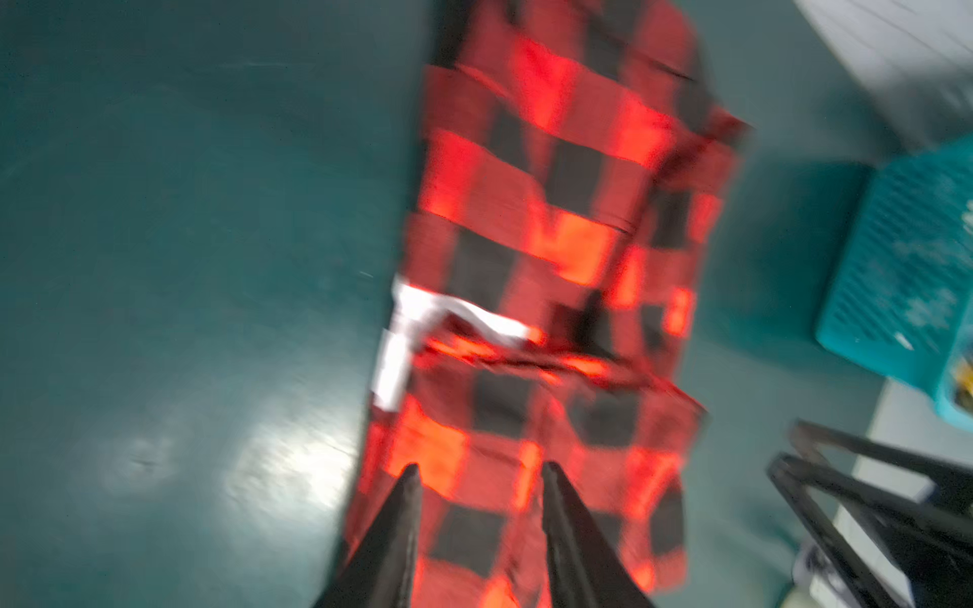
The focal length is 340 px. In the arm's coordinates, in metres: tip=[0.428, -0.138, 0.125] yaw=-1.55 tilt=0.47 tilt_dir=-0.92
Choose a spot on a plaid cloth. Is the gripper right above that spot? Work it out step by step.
Plaid cloth: at (579, 136)
Going straight down, the gripper lands at: (413, 370)
Gap right in the picture: about 0.103 m
Gap up in the picture: about 0.116 m
Picture right, in the arm's axes = (cos(yaw), sin(yaw)) = (cos(-1.55), sin(-1.55)) = (0.021, -1.000)
Picture up, in the arm's axes = (-sin(yaw), cos(yaw)) = (1.000, 0.021)
Move = gap right * picture right + gap up * picture up = 0.103 * (0.021, -1.000) + 0.116 * (1.000, 0.021) = (0.118, -0.101) m
New position = tip + move = (0.428, -0.138) + (0.118, -0.101) = (0.546, -0.239) m
Length of the move = sqrt(0.118^2 + (-0.101)^2) = 0.155 m
Lined up (within 0.02 m)? 0.155 >= 0.02, so no
